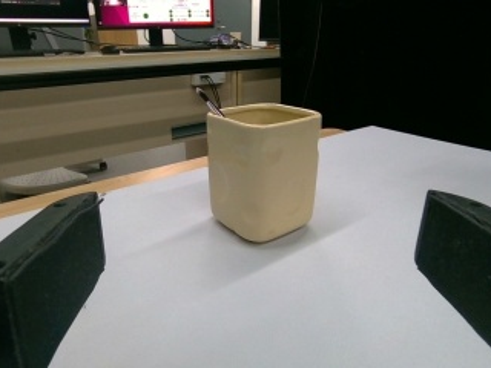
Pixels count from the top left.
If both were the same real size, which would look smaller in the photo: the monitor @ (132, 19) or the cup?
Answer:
The monitor.
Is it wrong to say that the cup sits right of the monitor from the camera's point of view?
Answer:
No.
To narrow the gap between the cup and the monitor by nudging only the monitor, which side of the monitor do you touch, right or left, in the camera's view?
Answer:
Left.
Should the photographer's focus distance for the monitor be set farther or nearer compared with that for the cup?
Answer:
Farther.
